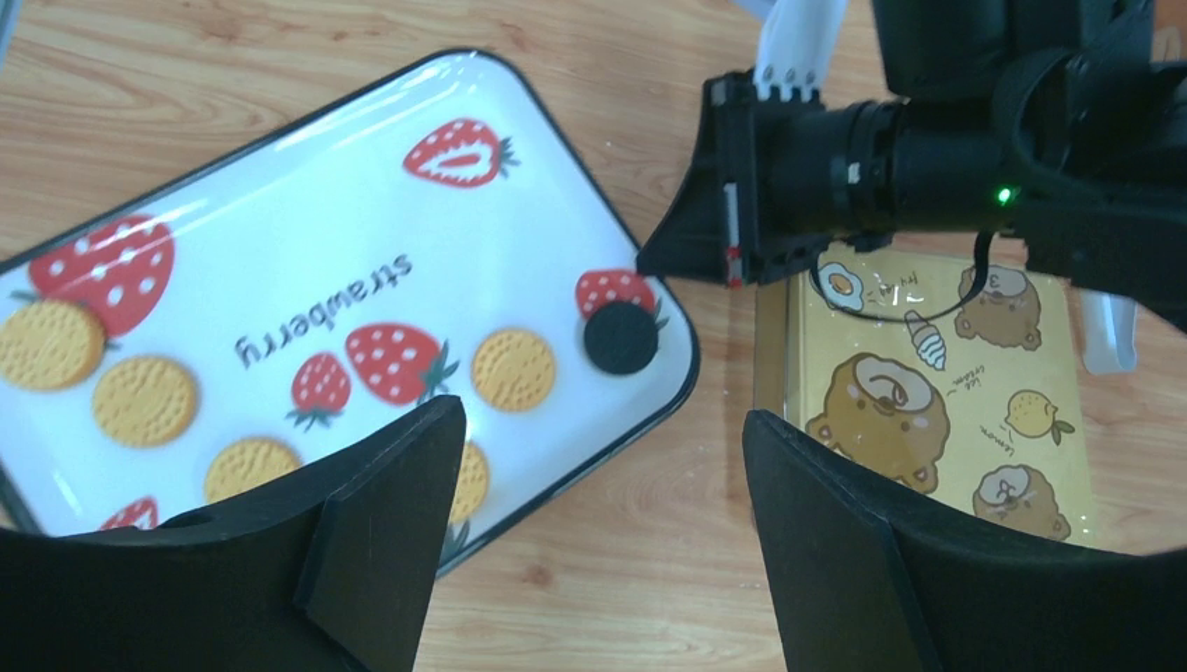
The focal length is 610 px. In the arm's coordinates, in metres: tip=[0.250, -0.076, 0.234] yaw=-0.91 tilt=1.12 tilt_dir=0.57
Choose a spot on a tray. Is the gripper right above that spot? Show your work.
Tray: at (364, 272)
Going straight down, the gripper lands at: (537, 457)
Error right in the image ~ -0.110 m
Error up in the image ~ 0.107 m
Image right, in the arm's axes = (cos(yaw), sin(yaw)) = (cos(-0.91), sin(-0.91)) = (0.614, -0.790)
Image up, in the arm's axes = (-sin(yaw), cos(yaw)) = (0.790, 0.614)
Move = error right * image right + error up * image up = -0.110 * (0.614, -0.790) + 0.107 * (0.790, 0.614) = (0.017, 0.153) m
Target = tip + move = (0.250, -0.076) + (0.017, 0.153) = (0.267, 0.077) m
Length of the move = sqrt(0.017**2 + 0.153**2) = 0.154 m
Lined up (within 0.02 m)? 0.154 >= 0.02, so no
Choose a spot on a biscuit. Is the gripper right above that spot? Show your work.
Biscuit: at (51, 335)
Going straight down, the gripper lands at: (537, 457)
Error right in the image ~ -0.268 m
Error up in the image ~ 0.058 m
Image right, in the arm's axes = (cos(yaw), sin(yaw)) = (cos(-0.91), sin(-0.91)) = (0.614, -0.790)
Image up, in the arm's axes = (-sin(yaw), cos(yaw)) = (0.790, 0.614)
Move = error right * image right + error up * image up = -0.268 * (0.614, -0.790) + 0.058 * (0.790, 0.614) = (-0.119, 0.247) m
Target = tip + move = (0.250, -0.076) + (-0.119, 0.247) = (0.131, 0.171) m
Length of the move = sqrt((-0.119)**2 + 0.247**2) = 0.274 m
Lined up (within 0.02 m)? 0.274 >= 0.02, so no
